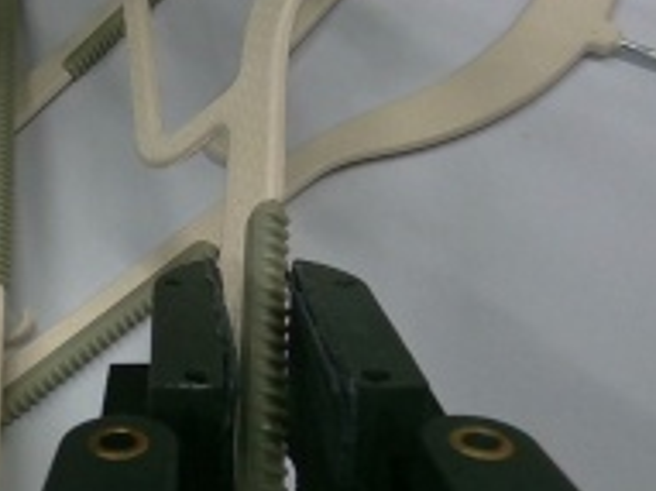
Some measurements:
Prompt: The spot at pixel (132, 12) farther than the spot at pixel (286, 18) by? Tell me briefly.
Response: About 0.095 m further away.

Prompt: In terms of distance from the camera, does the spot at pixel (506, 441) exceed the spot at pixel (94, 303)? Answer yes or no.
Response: no

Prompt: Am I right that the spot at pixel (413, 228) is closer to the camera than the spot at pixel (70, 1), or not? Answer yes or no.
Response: yes

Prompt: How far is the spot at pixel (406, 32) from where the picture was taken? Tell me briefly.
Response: Looks like 0.210 m.

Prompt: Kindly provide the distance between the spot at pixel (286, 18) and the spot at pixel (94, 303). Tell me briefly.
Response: Roughly 0.080 m.

